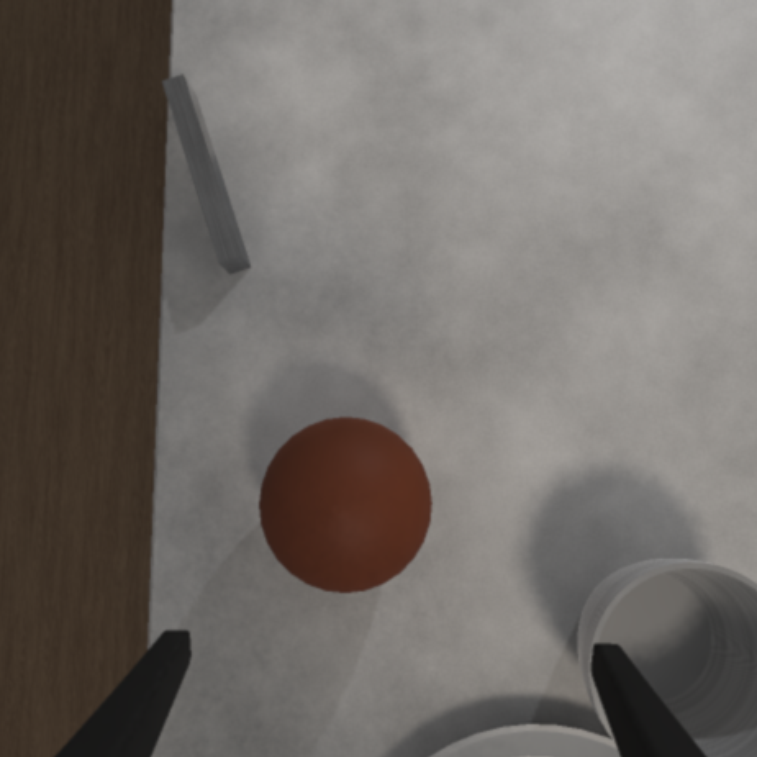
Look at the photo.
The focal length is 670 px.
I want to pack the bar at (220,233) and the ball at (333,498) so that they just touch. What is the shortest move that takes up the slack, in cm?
8.2
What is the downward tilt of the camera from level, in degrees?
83
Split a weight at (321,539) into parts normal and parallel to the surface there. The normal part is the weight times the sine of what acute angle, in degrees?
69
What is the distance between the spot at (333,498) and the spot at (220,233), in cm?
13.2
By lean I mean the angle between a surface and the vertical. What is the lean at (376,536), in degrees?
61
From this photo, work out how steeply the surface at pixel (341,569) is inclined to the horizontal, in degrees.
40
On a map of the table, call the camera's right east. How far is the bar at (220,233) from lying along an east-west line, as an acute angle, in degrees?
72
